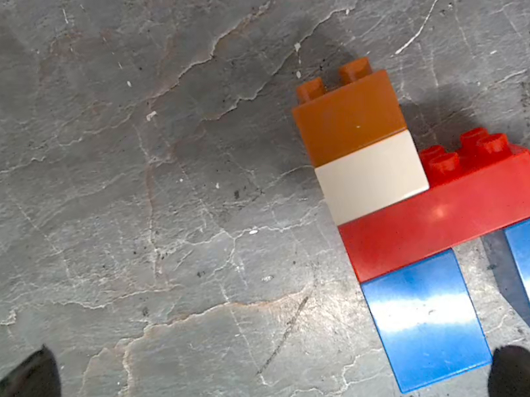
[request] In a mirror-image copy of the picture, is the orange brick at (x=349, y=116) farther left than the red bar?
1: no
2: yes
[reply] 1: no
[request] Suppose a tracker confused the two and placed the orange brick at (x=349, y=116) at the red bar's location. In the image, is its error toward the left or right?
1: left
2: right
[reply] 2: right
